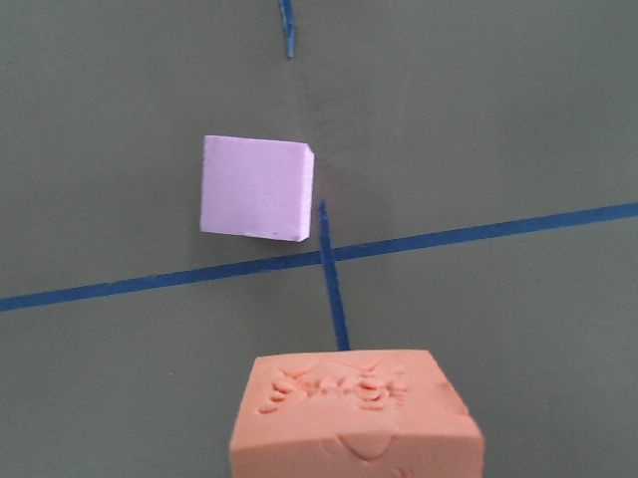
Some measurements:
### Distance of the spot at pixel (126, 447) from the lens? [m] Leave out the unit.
0.360

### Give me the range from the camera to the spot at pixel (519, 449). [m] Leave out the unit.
0.343

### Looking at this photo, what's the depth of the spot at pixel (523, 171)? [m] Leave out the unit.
0.331

